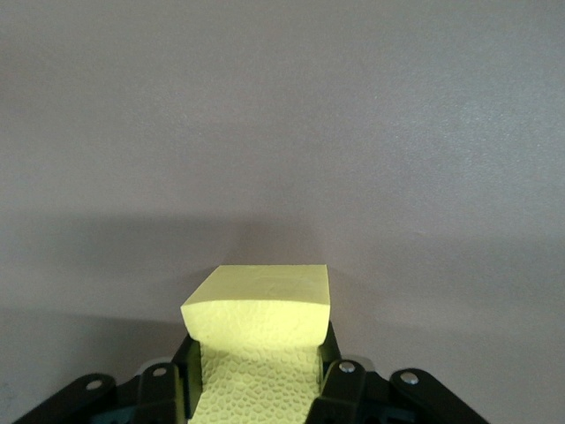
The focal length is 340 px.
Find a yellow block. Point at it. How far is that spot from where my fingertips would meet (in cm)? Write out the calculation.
Where the fingertips would meet: at (262, 337), depth ≈ 16.4 cm
Yellow block: at (258, 318), depth ≈ 12.3 cm
Ahead = object depth − fingertip depth = 12.3 − 16.4 = -4.1 cm
Right of the fingertips ≈ 0.1 cm
Down from the fingertips ≈ -2.2 cm
Straight-line distance = √(ahead² + right² + down²) = √((-4.1)² + 0.1² + (-2.2)²) = 4.7 cm
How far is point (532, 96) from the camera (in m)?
0.17
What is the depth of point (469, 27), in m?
0.17
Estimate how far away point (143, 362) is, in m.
0.20
